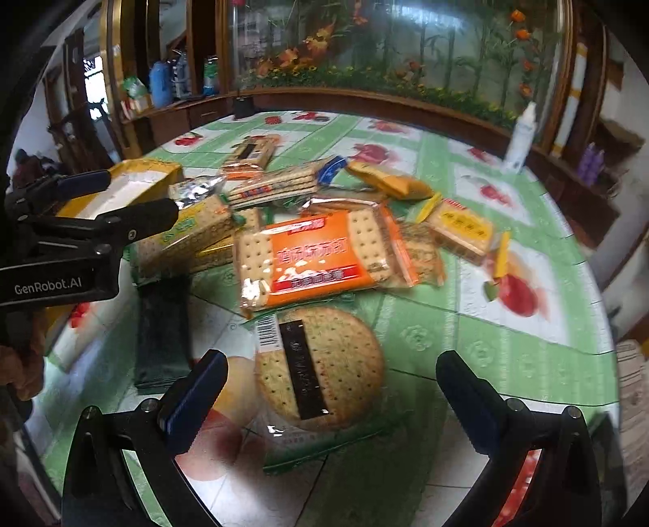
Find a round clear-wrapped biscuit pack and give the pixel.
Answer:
(320,367)

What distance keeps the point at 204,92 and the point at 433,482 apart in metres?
1.833

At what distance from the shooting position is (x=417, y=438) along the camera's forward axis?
0.118 metres

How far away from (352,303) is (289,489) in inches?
5.15

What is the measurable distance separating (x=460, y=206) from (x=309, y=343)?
8.43 inches

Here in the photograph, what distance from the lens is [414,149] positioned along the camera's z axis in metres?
0.389

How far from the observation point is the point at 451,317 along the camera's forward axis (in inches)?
6.78

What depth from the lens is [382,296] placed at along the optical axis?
0.604 ft

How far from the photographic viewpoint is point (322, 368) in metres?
0.131

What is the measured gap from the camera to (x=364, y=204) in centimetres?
19.4

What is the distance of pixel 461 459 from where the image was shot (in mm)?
106

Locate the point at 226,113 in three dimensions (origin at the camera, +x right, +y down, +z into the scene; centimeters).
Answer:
(-63.2, -100.0, 117.1)

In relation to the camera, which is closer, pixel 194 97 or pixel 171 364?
pixel 171 364

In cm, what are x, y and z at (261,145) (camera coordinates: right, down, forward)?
(-10.4, -20.0, 32.6)

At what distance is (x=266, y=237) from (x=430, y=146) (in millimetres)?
412

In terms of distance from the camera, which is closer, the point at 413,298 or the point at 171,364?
the point at 171,364

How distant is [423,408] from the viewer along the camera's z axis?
0.130m

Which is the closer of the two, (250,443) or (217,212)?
(250,443)
